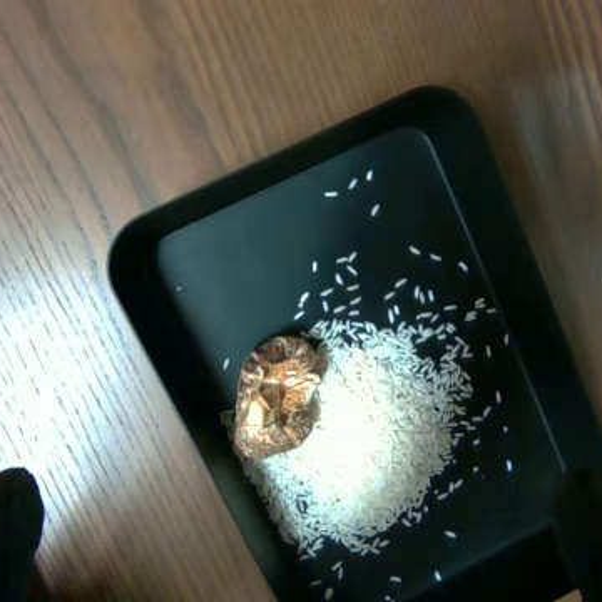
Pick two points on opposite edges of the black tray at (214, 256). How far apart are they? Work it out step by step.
Real size: about 19.4 cm
Edges: (209, 470), (552, 312)
Size in the image = sqrt((552 - 209)^2 + (470 - 312)^2) = 378 px
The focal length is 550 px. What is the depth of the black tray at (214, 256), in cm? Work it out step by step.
Depth = focal length * real size / size in the image = 550 * 19.4 / 378 = 28.2 cm
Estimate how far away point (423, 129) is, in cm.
28.5
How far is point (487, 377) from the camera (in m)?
0.308
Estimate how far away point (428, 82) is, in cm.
29.1
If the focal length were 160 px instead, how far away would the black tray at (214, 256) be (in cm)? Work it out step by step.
Depth = focal length * real size / size in the image = 160 * 19.4 / 378 = 8.2 cm
